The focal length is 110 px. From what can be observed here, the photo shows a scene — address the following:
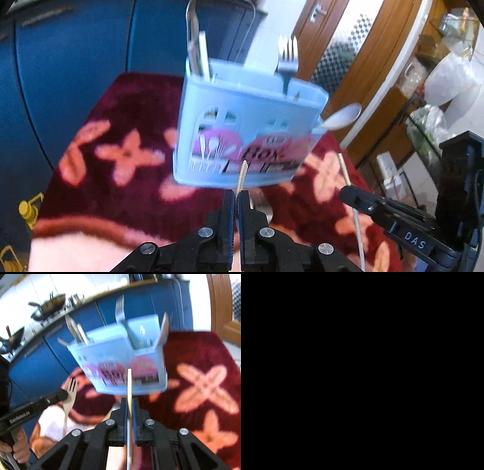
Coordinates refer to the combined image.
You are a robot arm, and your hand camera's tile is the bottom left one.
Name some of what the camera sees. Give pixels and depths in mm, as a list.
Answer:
- thin pale utensil (129, 384): 131 mm

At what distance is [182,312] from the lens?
3.312 feet

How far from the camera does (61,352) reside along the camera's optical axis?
616 mm

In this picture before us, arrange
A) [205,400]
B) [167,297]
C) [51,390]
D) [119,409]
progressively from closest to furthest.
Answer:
[119,409], [205,400], [51,390], [167,297]

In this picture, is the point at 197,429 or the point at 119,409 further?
the point at 197,429

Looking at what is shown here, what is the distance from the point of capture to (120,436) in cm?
6.8

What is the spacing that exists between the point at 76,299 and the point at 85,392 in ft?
3.076

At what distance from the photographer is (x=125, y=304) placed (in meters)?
0.682

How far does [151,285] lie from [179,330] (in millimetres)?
660

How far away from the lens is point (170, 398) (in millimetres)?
196

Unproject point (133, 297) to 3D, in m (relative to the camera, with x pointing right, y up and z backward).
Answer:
(0.085, 0.553, -0.686)

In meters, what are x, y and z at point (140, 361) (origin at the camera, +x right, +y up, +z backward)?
(0.034, 0.018, -0.184)

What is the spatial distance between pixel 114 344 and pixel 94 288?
1168mm

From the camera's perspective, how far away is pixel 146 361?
0.182 metres

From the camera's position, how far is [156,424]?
7.5cm

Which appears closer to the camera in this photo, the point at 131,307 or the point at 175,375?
the point at 175,375

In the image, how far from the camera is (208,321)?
3.264 feet
